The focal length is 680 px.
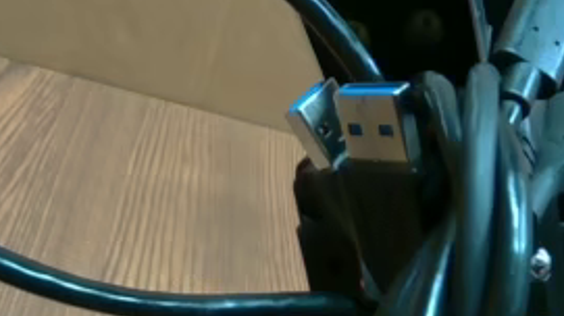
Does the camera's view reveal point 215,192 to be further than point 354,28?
Yes

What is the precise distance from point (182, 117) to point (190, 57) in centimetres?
7.4

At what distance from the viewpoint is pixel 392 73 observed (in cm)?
17.0

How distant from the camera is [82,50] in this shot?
32.53 inches

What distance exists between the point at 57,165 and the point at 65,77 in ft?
0.581

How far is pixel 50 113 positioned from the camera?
76.7cm

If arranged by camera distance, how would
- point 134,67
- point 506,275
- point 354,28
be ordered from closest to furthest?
1. point 506,275
2. point 354,28
3. point 134,67

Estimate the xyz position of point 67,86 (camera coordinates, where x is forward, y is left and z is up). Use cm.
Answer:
(82.3, 25.1, 8.3)

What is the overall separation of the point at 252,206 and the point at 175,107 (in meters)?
0.195

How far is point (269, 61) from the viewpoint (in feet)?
2.754

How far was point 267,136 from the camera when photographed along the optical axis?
2.874 feet

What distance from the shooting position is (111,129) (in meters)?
0.776

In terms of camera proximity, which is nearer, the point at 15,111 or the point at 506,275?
the point at 506,275

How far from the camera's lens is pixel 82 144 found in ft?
2.417

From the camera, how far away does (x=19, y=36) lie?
0.815 m

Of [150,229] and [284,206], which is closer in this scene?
[150,229]

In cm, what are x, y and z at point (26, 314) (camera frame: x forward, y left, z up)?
(52.7, 19.8, -12.2)

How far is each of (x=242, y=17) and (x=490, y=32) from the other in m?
0.671

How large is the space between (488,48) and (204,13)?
67.5cm

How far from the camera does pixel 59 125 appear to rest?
0.752 m

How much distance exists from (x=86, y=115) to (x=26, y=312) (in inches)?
12.08

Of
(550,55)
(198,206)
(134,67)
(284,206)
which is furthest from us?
(134,67)

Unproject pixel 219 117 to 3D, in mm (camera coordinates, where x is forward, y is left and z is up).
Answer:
(877, 78, 50)
